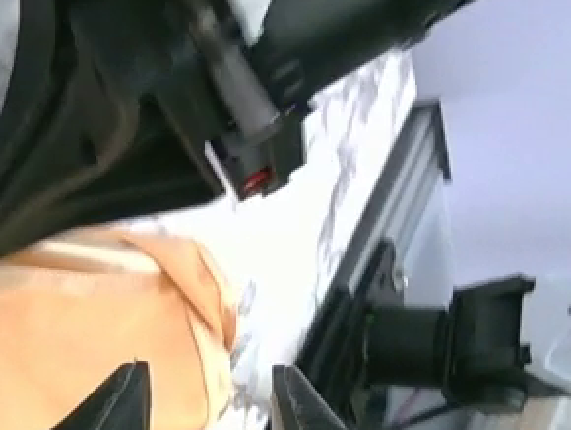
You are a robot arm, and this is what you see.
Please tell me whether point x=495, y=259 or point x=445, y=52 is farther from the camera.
point x=495, y=259
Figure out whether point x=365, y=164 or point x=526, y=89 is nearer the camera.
point x=365, y=164
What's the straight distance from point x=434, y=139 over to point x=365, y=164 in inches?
8.3 inches
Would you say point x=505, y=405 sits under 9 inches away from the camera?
nope
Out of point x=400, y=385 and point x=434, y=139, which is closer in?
point x=400, y=385
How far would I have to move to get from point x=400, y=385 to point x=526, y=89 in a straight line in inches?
13.3 inches
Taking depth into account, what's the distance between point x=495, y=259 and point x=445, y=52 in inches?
9.7 inches
